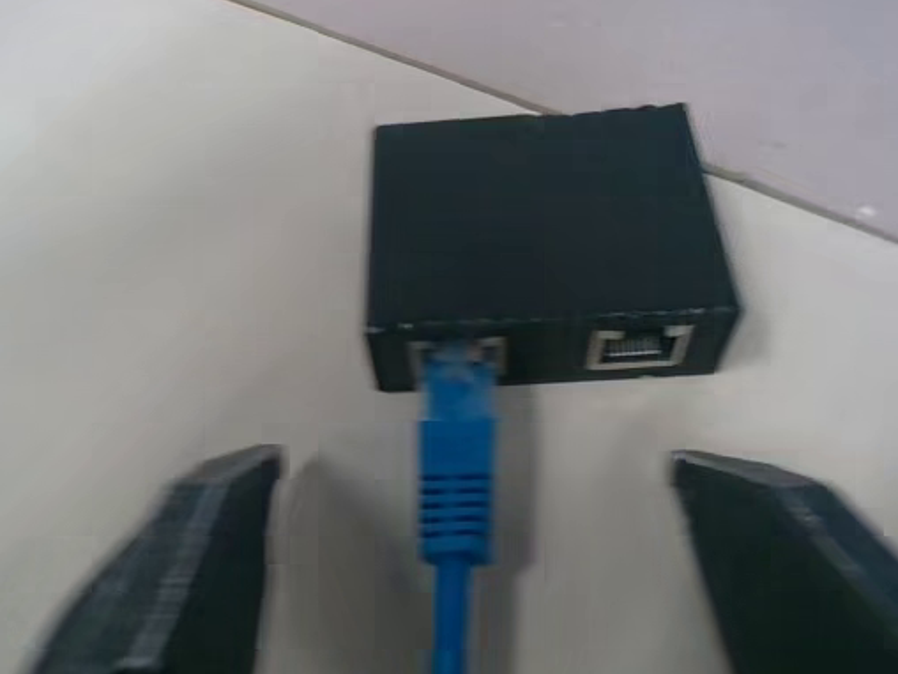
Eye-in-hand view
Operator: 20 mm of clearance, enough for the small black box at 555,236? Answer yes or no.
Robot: no
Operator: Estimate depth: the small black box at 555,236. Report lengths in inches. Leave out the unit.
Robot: 4.3
